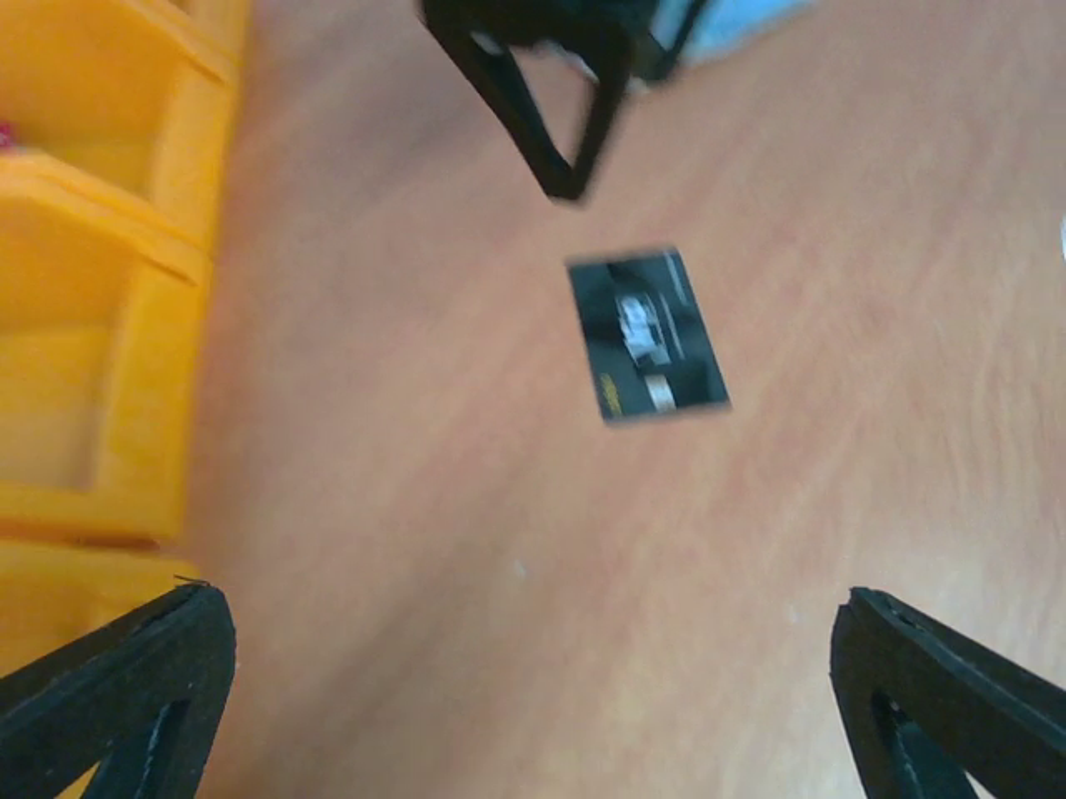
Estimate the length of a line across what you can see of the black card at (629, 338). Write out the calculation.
Real span ≈ 5.1 cm
Endpoints: (589, 348), (701, 322)
Apparent span = √((701 - 589)² + (348 - 322)²) = 115 px
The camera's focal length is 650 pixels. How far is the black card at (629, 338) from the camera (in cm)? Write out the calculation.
Depth = focal length · real span / apparent span = 650 · 5.1 / 115 = 28.8 cm
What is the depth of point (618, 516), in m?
0.245
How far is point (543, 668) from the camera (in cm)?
22.1
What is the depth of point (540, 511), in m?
0.247
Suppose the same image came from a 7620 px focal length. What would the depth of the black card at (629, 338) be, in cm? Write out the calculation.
Depth = focal length · real span / apparent span = 7620 · 5.1 / 115 = 337.9 cm
